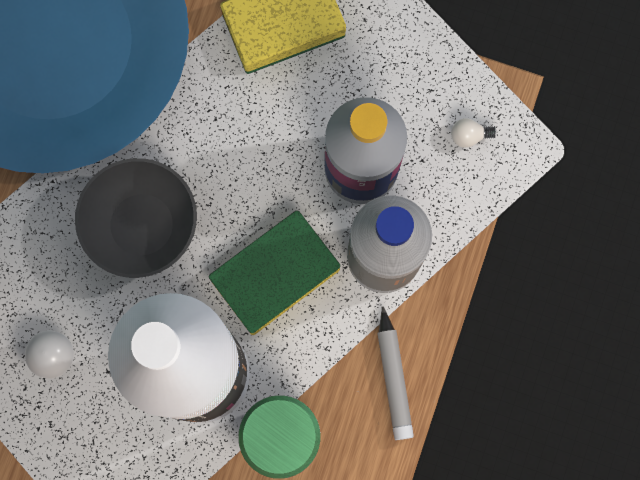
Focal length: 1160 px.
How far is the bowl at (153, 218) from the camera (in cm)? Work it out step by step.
Physical span: about 10.9 cm
Opposite edges: (75, 218), (196, 218)
Apparent span = 196 - 75 = 121 px
Depth = focal length * physical span / apparent span = 1160 * 10.9 / 121 = 104.5 cm
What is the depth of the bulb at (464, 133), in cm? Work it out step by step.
Physical span: about 3.4 cm
Opposite edges: (452, 137), (486, 126)
Apparent span = sqrt((486 - 452)^2 + (137 - 126)^2) = 36 px
Depth = focal length * physical span / apparent span = 1160 * 3.4 / 36 = 109.6 cm
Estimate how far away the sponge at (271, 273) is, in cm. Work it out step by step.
Physical span: about 10.0 cm
Opposite edges: (230, 305), (319, 239)
Apparent span = sqrt((319 - 230)^2 + (305 - 239)^2) = 111 px
Depth = focal length * physical span / apparent span = 1160 * 10.0 / 111 = 104.5 cm
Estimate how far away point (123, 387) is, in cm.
81.5
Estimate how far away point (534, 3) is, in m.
1.96
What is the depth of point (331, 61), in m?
1.11
